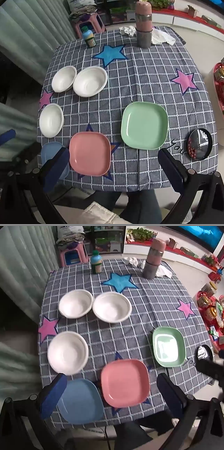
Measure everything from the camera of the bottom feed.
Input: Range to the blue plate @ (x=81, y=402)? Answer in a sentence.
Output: The range from the camera to the blue plate @ (x=81, y=402) is 27.4 cm.
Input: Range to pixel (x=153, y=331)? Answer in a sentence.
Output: The range from the camera to pixel (x=153, y=331) is 36.2 cm.
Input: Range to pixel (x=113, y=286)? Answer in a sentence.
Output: The range from the camera to pixel (x=113, y=286) is 43.0 cm.
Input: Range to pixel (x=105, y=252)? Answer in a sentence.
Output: The range from the camera to pixel (x=105, y=252) is 129.1 cm.
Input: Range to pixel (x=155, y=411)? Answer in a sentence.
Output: The range from the camera to pixel (x=155, y=411) is 26.7 cm.
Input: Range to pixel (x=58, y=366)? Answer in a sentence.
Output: The range from the camera to pixel (x=58, y=366) is 29.1 cm.
